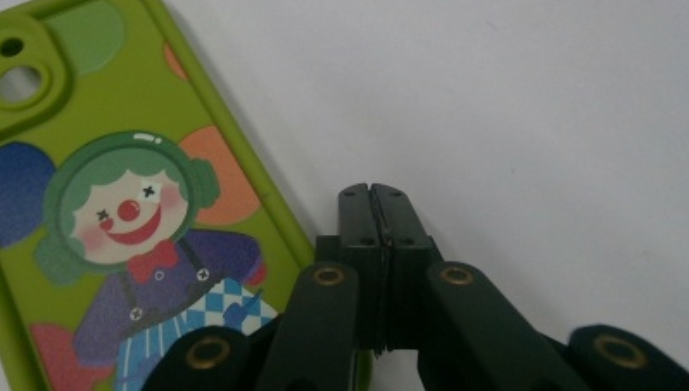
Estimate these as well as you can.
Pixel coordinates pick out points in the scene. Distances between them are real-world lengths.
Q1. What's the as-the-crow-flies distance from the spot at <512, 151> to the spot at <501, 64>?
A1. About 0.035 meters.

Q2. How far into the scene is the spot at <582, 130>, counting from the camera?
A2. About 0.134 meters.

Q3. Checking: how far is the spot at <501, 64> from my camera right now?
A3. About 0.141 meters.

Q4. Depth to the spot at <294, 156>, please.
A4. About 0.123 meters.

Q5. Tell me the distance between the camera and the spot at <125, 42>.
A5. About 0.121 meters.

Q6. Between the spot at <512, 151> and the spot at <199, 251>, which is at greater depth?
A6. The spot at <512, 151>.

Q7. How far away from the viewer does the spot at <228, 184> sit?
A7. About 0.112 meters.

